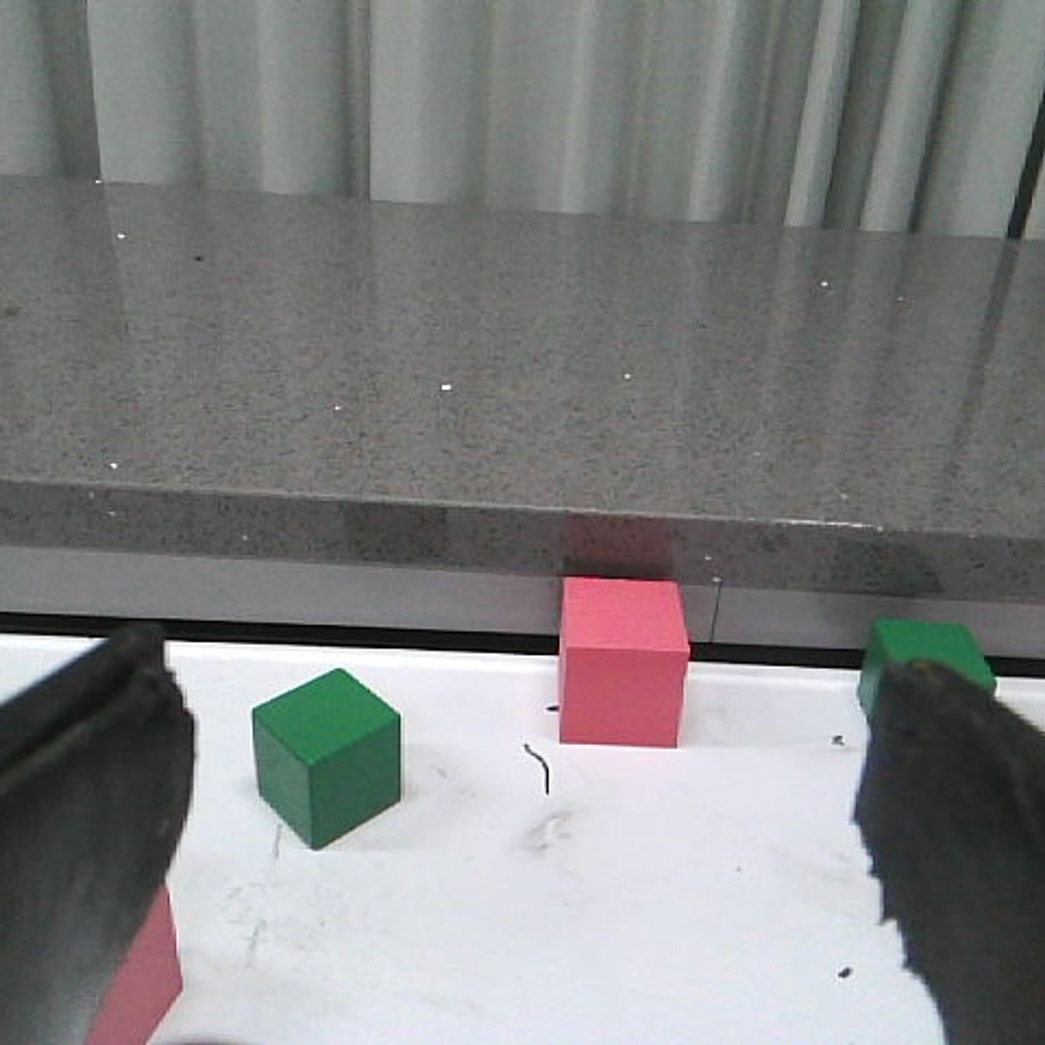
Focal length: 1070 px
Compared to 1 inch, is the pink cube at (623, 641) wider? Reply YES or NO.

YES

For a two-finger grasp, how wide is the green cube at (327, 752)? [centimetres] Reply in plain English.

To grasp the green cube at (327, 752), the gripper must open about 7.4 centimetres.

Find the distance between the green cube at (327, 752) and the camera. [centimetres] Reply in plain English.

From where the picture was taken, the green cube at (327, 752) is about 44.8 centimetres away.

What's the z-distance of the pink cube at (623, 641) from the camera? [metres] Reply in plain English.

Along the camera's viewing axis, the pink cube at (623, 641) is 0.511 metres out.

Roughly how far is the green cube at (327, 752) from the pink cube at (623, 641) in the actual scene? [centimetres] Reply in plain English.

From the green cube at (327, 752) to the pink cube at (623, 641) it is 14.7 centimetres.

